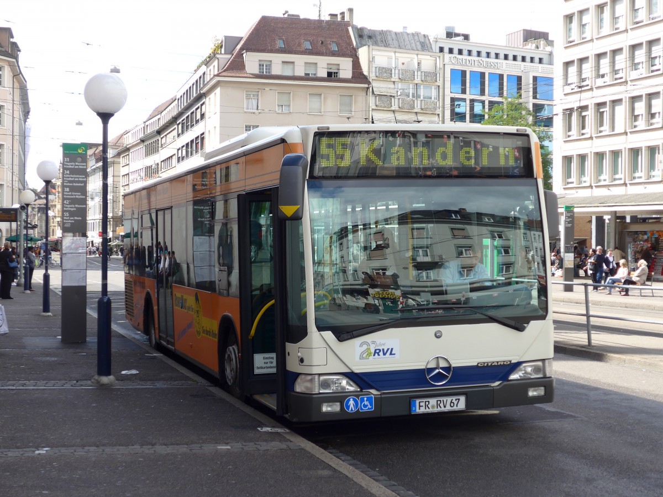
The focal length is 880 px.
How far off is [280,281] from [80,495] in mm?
2330

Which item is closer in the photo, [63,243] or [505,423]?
[505,423]

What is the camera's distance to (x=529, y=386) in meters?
7.40

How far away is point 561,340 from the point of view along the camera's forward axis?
14375mm

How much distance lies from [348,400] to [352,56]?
7065 centimetres

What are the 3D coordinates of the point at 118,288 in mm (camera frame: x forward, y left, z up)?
(36188, 8735, -1643)

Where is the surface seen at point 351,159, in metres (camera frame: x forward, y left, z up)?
(7.13, -0.16, 0.72)

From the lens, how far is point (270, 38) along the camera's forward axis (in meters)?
73.6

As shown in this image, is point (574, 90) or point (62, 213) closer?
point (62, 213)

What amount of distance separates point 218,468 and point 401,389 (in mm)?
1625

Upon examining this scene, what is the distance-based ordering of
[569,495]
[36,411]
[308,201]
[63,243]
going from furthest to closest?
1. [63,243]
2. [36,411]
3. [308,201]
4. [569,495]

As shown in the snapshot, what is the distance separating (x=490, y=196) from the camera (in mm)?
7336

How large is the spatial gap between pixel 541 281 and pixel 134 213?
9.22 metres

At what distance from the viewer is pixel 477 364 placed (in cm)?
726

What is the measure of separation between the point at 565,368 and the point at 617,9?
1699 inches

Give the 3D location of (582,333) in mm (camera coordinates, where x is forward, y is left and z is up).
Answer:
(14656, -4171, -1409)

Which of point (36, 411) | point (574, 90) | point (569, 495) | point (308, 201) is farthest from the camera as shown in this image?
point (574, 90)

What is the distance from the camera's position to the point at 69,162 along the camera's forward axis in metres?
15.3

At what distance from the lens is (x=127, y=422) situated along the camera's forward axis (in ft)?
26.2

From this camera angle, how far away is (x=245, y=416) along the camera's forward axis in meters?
8.33

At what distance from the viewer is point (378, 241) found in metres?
6.97

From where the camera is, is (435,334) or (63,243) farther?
(63,243)

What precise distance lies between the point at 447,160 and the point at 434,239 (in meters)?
0.73
